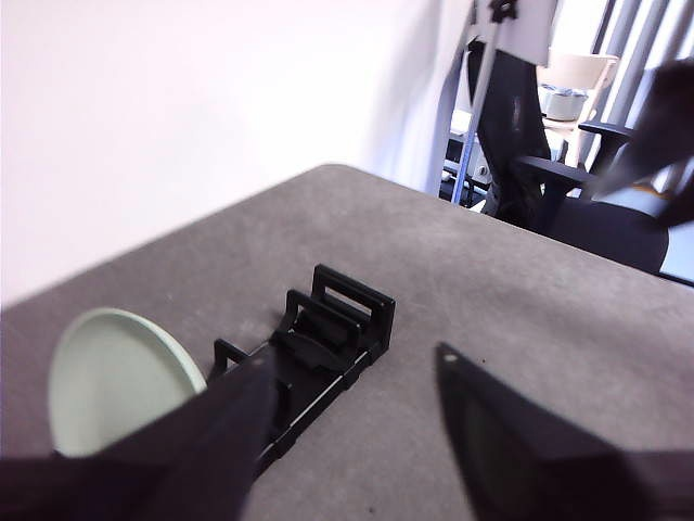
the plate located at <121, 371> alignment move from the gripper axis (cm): 19 left / 16 down
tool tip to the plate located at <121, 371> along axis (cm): 24
